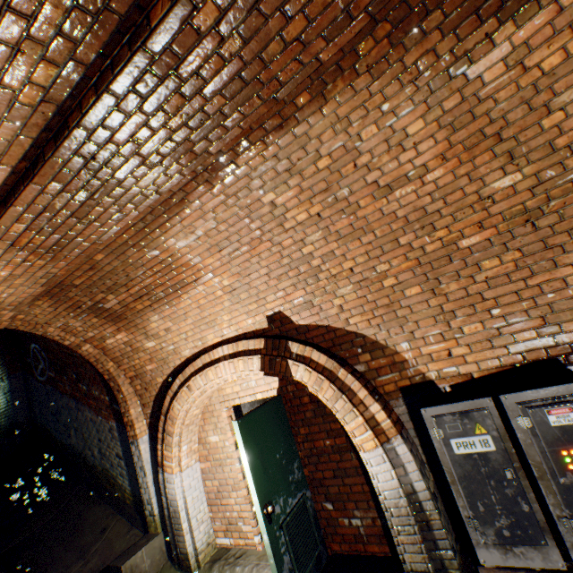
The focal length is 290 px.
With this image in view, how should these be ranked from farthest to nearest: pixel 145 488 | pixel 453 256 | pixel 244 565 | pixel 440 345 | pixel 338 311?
1. pixel 145 488
2. pixel 244 565
3. pixel 338 311
4. pixel 440 345
5. pixel 453 256

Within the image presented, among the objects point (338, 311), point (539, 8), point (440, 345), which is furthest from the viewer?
point (338, 311)

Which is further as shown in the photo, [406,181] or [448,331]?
[448,331]

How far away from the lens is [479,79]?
200 centimetres

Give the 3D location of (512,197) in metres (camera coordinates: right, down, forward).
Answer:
(1.93, -0.76, 2.45)

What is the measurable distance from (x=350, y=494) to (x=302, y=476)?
65cm

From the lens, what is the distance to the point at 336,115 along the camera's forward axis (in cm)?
220

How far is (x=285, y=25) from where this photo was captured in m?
1.48

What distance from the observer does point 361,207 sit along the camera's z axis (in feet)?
9.28

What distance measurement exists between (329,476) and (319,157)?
3897 millimetres

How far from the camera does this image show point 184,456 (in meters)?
4.64

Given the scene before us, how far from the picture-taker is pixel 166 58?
4.77 ft

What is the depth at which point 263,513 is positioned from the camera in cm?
313

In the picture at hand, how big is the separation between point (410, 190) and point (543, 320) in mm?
1684

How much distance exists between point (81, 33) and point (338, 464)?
4560 millimetres

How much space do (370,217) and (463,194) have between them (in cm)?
81

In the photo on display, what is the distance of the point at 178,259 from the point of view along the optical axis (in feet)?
11.4

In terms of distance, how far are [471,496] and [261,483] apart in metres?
2.08

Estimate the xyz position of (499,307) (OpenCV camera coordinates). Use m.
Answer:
(2.05, 0.20, 2.76)

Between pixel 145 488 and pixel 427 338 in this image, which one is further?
pixel 145 488

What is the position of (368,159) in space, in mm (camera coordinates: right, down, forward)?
(714, -1105, 2498)

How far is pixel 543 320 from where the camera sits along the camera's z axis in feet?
8.52

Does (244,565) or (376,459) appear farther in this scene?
(244,565)
